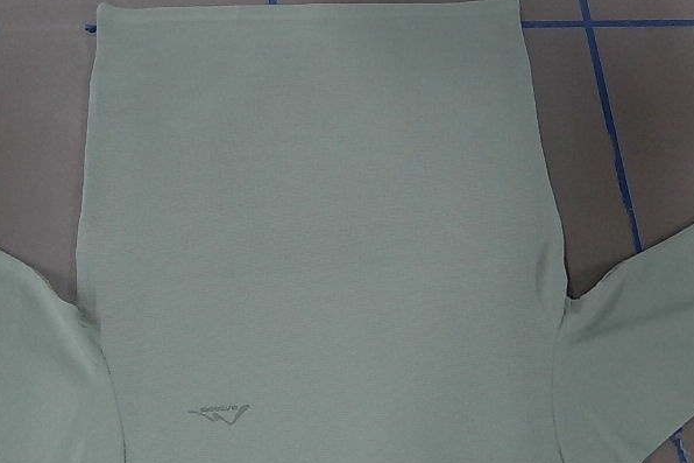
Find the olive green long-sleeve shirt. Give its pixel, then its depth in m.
(321, 274), 0.860 m
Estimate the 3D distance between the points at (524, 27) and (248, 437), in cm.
60.7
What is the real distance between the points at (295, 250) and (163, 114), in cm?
23.2
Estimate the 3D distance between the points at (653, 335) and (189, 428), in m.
0.490
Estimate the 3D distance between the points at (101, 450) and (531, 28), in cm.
70.8
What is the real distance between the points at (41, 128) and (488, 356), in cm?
56.1
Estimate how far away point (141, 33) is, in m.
0.972
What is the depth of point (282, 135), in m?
0.918
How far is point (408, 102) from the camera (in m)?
0.959
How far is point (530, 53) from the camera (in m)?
0.998
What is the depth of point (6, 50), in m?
0.966
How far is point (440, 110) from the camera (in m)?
0.957
